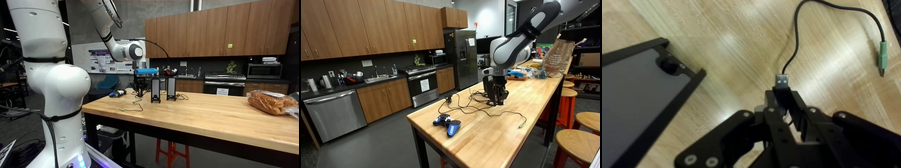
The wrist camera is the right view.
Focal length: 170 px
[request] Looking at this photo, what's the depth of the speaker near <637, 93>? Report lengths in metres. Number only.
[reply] 0.114
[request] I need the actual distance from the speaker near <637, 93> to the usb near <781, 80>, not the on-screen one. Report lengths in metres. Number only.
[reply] 0.117
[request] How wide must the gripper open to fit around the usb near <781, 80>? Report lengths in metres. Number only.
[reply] 0.012
